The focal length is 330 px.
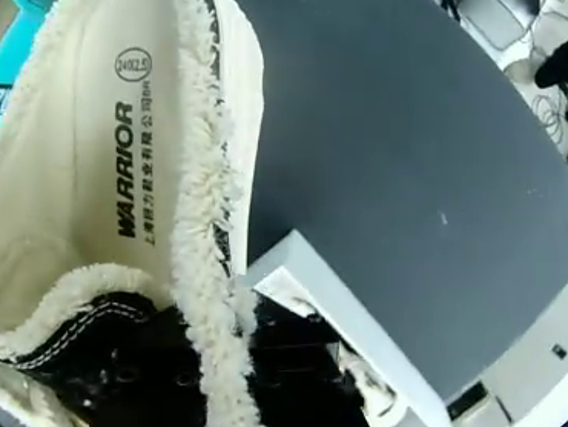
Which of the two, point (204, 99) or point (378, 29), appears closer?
point (204, 99)

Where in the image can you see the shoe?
(188, 182)

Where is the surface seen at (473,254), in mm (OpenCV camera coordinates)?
(251, 60, 373)

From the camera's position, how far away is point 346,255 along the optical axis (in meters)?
0.390

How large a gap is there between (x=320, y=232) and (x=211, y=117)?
31.1 centimetres

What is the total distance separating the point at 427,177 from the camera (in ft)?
1.203

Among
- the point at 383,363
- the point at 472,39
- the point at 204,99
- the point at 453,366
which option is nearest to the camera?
the point at 204,99

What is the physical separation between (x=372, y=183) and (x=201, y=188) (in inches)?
12.40

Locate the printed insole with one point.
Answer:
(120, 102)

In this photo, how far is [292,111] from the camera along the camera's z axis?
1.220ft

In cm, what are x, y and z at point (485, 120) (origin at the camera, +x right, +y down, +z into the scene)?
(26.7, -10.7, 34.9)

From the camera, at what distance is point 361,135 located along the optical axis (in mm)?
368

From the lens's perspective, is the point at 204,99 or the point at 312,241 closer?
the point at 204,99

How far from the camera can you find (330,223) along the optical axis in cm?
38.6

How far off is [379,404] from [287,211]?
0.886ft

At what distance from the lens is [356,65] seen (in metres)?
0.355

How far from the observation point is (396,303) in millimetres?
391

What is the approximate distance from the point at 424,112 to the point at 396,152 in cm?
6.2

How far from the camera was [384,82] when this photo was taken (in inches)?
13.98
